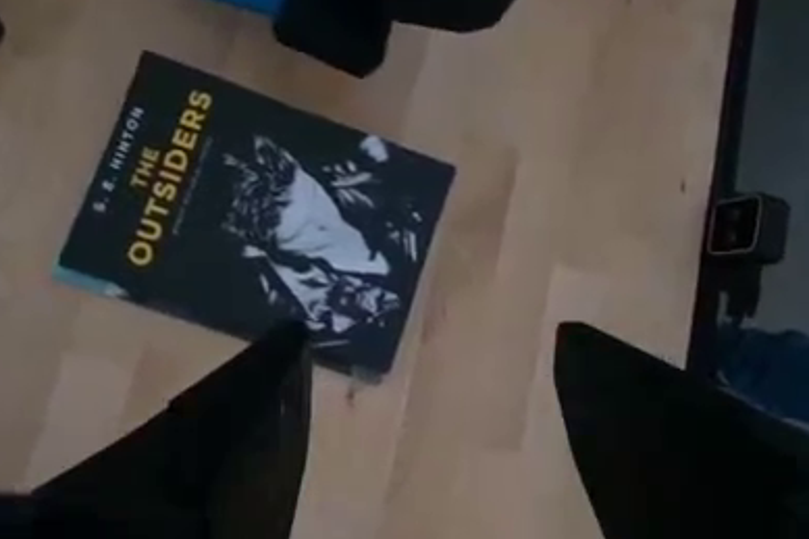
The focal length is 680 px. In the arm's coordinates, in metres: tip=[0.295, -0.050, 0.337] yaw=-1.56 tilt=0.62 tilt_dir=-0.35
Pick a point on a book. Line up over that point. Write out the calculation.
Book: pixel (254, 223)
Going straight down, the gripper lands at: (256, 378)
Gap right in the picture: about -0.007 m
Gap up in the picture: about 0.094 m
Picture right, in the arm's axes = (cos(yaw), sin(yaw)) = (cos(-1.56), sin(-1.56)) = (0.011, -1.000)
Picture up, in the arm's axes = (-sin(yaw), cos(yaw)) = (1.000, 0.011)
Move = gap right * picture right + gap up * picture up = -0.007 * (0.011, -1.000) + 0.094 * (1.000, 0.011) = (0.094, 0.008) m
Target = tip + move = (0.295, -0.050) + (0.094, 0.008) = (0.389, -0.042) m
Length of the move = sqrt(0.094^2 + 0.008^2) = 0.094 m
Lined up before the move (within 0.02 m)? 0.094 >= 0.02, so no
